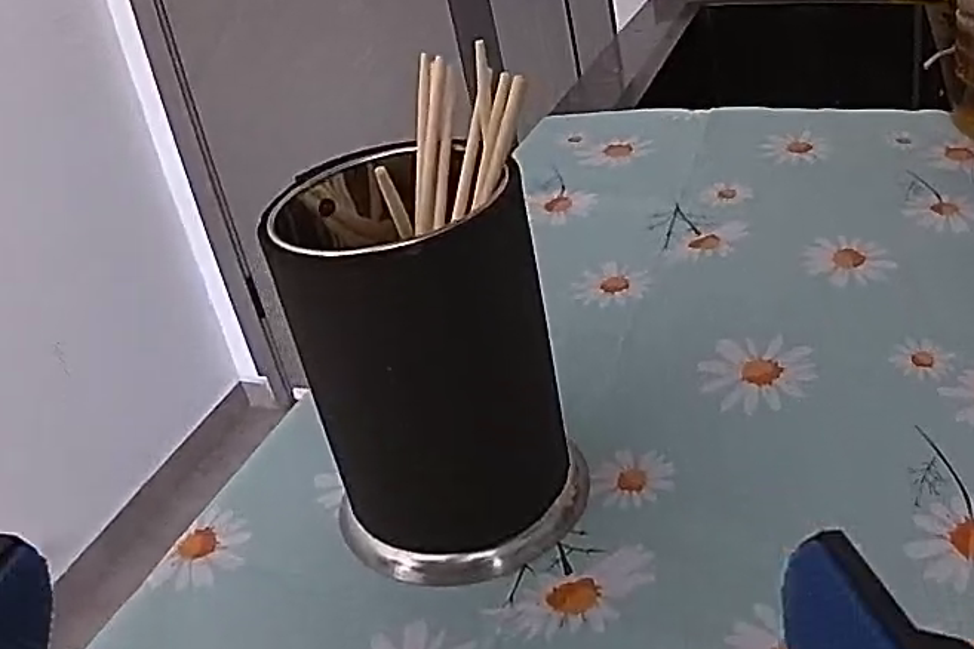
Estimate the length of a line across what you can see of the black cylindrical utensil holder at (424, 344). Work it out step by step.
True size ≈ 19.6 cm
Edge pixels: (377, 150), (472, 581)
Apparent size = √((472 − 377)² + (581 − 150)²) = 441 px
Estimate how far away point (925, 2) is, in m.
0.97
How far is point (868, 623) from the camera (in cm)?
8.6
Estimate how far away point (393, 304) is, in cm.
33.0
